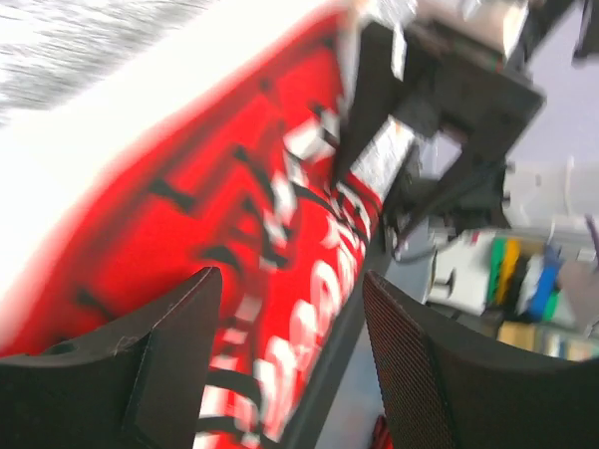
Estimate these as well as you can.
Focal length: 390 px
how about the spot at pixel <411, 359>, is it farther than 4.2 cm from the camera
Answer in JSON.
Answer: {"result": true}
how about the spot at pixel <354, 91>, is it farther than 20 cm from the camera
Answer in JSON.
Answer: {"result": true}
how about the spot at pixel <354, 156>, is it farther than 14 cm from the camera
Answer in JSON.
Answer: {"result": true}
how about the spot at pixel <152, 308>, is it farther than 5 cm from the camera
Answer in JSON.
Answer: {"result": true}
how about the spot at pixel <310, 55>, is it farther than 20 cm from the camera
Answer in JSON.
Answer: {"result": true}
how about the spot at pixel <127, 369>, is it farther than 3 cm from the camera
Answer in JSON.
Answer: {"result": true}
